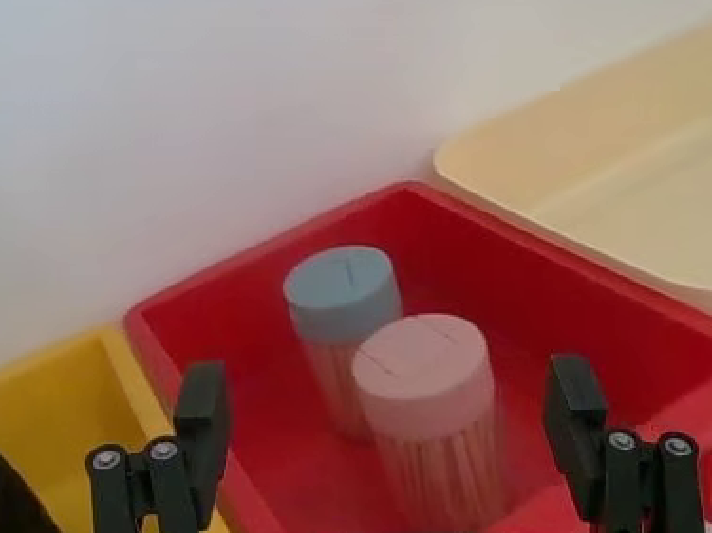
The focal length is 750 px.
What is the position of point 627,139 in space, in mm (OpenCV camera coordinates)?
(197, -92, 541)

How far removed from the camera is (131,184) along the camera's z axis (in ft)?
1.281

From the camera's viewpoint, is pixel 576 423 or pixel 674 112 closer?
pixel 576 423

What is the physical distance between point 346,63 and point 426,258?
12.2 cm

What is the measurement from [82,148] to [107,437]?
0.150 meters

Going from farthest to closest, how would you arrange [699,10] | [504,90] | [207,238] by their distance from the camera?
[699,10] → [504,90] → [207,238]

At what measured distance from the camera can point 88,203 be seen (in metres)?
0.382

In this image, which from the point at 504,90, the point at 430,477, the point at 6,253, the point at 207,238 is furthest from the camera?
the point at 504,90

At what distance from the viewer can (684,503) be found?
0.448ft

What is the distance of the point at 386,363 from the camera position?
28.3 cm

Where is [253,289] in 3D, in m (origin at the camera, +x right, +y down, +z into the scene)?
(-0.057, 0.013, 0.423)

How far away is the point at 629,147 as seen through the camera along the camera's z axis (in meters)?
0.543

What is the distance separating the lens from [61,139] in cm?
36.7

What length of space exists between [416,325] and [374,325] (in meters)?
0.034

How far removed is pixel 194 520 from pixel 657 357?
0.228 metres

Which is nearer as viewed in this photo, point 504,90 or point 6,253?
point 6,253

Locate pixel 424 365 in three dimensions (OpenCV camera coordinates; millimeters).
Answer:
(26, 37, 277)

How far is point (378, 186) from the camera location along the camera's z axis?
1.524 feet

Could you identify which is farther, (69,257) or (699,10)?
(699,10)

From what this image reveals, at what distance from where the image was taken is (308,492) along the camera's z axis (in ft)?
1.144

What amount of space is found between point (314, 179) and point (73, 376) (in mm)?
171

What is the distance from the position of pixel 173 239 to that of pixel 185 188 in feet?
0.094

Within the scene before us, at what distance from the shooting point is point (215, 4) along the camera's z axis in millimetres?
385
